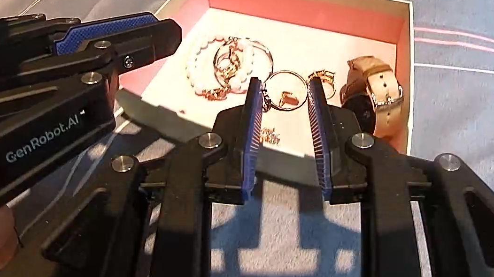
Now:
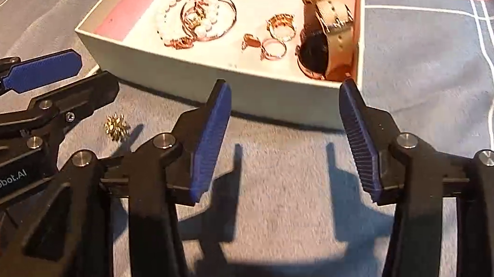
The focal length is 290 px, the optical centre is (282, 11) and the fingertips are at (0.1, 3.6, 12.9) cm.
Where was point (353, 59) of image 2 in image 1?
[399, 133]
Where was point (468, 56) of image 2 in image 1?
out of view
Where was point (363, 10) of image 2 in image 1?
[412, 80]
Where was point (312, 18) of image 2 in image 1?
[356, 81]
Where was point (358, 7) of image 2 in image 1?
[404, 74]
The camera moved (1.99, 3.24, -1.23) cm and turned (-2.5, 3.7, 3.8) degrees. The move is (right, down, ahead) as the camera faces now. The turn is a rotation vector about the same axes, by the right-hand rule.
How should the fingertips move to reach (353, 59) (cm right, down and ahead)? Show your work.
Match in image 1: (399, 133)
Lens distortion: too large to triangulate
Estimated depth: about 16.8 cm
Right of the camera = (x - centre x) * depth / focal length = (353 - 282) * 16.8 / 290 = 4.1 cm
Down from the camera = (y - centre y) * depth / focal length = (59 - 11) * 16.8 / 290 = 2.8 cm
From the fingertips = (right, down, depth) - fingertips = (4.1, 2.8, 16.8) - (0.1, 3.6, 12.9) = (4.0, -0.8, 3.9) cm
Is that point where the fingertips would close? no
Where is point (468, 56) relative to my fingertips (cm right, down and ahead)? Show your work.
Match in image 1: out of view, so can't triangulate
Estimated depth: about 19.4 cm
Right of the camera: about 14.8 cm
Down from the camera: about 3.6 cm
From the fingertips = (right, down, depth) - fingertips = (14.8, 3.6, 19.4) - (0.1, 3.6, 12.9) = (14.7, 0.0, 6.5) cm
Is that point where the fingertips would close? no
